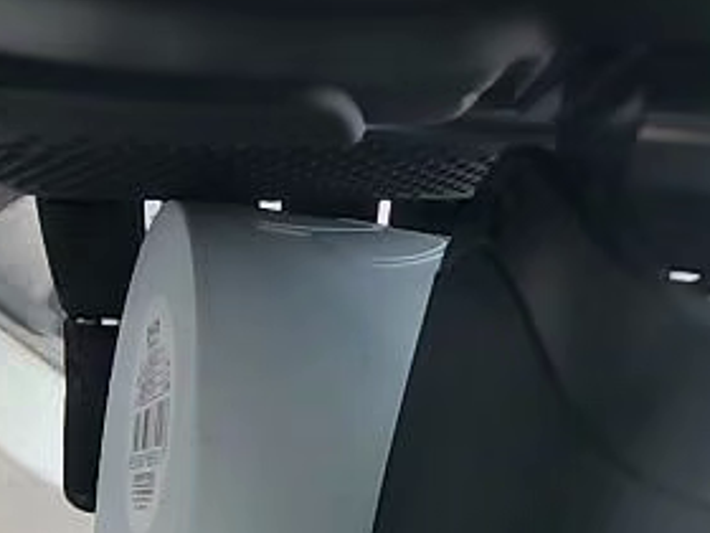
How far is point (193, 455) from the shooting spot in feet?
0.276

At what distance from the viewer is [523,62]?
6.3cm

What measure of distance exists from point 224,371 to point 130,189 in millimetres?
29

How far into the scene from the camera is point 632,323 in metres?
0.059

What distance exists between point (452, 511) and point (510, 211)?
1.13 inches

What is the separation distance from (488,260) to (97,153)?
0.045 meters

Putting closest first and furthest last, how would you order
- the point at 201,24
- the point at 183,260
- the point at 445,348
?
the point at 201,24, the point at 445,348, the point at 183,260

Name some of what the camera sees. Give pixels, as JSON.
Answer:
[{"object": "cup", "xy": [239, 465]}]

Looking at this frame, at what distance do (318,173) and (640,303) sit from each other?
1.91 inches

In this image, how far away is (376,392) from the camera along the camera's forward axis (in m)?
0.091

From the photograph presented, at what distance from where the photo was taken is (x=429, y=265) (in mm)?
102

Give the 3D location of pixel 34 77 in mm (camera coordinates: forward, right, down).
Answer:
(56, -24, -14)

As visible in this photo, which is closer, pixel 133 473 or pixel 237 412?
pixel 237 412

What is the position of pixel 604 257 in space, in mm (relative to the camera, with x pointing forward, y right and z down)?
(59, 18, -1)

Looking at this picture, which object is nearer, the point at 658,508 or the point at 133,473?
the point at 658,508

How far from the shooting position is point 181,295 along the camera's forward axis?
97mm

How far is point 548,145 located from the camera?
0.249 feet

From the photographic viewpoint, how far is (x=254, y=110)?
0.061 m
